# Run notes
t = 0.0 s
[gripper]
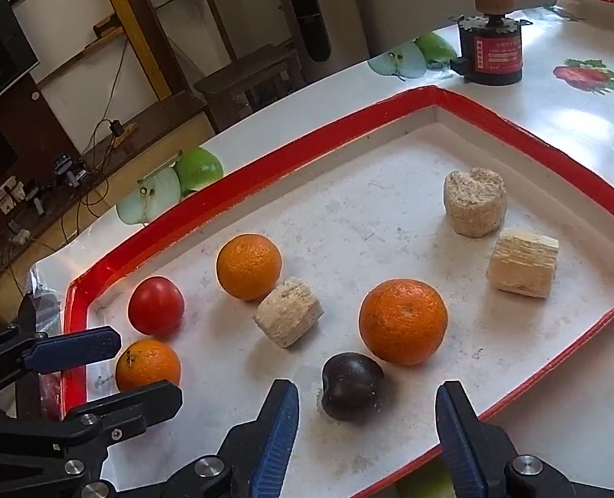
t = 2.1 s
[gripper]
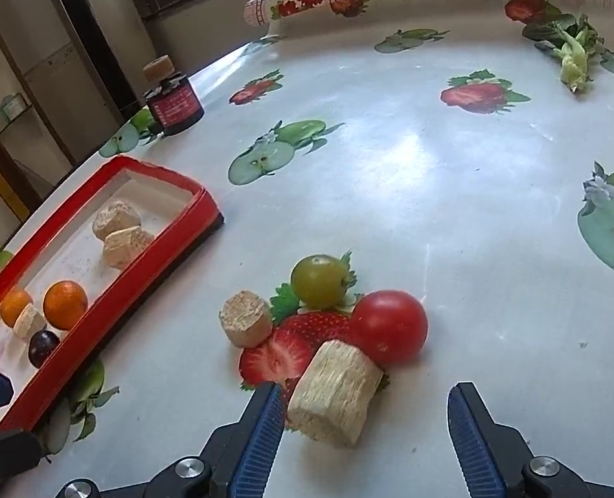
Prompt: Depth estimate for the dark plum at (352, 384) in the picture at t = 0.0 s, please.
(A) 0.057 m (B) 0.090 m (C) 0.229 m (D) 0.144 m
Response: D

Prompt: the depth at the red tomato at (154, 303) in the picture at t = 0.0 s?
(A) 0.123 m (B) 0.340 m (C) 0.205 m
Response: C

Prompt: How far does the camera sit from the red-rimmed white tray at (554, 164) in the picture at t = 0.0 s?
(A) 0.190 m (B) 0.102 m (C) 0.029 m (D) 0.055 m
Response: A

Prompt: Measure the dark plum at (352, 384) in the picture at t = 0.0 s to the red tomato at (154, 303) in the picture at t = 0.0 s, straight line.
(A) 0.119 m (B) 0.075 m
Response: A

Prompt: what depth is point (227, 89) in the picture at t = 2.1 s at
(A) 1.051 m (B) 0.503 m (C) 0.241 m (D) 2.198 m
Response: B

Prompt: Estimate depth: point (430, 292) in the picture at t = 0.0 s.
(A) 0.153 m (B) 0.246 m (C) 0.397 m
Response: A

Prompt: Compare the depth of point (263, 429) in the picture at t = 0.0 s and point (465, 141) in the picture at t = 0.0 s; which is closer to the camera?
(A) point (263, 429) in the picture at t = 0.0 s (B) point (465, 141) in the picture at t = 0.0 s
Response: A

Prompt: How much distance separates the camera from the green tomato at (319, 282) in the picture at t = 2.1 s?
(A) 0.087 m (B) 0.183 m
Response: B

